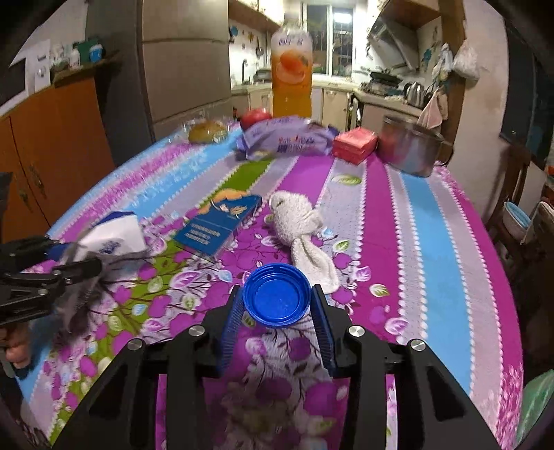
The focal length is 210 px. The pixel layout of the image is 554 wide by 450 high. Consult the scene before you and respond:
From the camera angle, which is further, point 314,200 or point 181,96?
point 181,96

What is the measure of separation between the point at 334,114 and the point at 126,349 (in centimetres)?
300.6

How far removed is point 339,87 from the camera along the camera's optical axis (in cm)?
219.8

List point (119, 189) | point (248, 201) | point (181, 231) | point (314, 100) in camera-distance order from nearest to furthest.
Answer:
point (181, 231) < point (248, 201) < point (119, 189) < point (314, 100)

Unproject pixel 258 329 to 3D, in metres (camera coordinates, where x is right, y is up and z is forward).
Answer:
(-0.013, -0.070, 0.149)

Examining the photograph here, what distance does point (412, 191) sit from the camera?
0.295 metres

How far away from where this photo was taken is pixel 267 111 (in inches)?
16.71

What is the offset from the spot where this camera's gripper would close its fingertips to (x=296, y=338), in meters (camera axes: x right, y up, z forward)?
(0.014, -0.039, 0.014)

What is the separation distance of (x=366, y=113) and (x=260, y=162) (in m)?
1.263

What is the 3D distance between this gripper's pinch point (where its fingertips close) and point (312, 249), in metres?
0.068

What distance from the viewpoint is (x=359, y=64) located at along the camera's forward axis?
218.6cm

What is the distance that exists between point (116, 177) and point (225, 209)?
13.60 inches

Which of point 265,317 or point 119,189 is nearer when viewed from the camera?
point 265,317

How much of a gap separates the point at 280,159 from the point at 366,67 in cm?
323.4

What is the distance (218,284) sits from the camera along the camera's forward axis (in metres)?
0.178

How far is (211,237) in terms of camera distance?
20.2cm

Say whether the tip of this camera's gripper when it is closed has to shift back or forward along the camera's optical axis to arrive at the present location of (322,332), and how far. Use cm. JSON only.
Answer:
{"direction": "back", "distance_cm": 4.4}

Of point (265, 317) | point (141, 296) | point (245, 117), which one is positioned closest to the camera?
point (265, 317)

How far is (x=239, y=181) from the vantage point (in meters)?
0.305

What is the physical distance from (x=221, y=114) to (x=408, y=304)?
1143mm

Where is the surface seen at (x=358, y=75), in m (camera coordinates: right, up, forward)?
(1.190, 2.328, 2.262)

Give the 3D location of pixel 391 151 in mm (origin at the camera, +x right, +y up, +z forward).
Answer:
(225, 165, 348)

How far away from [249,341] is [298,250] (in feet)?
0.282

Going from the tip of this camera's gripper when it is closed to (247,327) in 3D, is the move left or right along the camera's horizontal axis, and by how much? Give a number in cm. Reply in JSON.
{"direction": "left", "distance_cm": 2.3}

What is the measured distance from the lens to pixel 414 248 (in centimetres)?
20.6

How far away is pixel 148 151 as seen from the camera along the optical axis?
0.460 m
